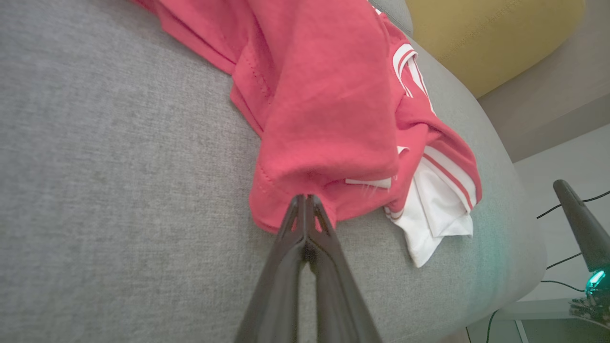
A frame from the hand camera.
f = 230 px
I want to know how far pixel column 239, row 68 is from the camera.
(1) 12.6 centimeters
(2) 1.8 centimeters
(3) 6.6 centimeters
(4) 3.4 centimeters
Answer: (1)
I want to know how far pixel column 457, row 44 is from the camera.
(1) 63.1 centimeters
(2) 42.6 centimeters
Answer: (1)
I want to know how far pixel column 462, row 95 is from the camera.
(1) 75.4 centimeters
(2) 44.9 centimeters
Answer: (2)
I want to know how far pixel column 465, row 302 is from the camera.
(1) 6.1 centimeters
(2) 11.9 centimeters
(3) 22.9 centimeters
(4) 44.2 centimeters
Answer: (3)
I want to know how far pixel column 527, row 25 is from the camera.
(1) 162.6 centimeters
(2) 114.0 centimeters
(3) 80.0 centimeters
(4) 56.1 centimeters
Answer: (4)
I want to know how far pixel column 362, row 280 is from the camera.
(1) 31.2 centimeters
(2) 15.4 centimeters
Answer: (2)
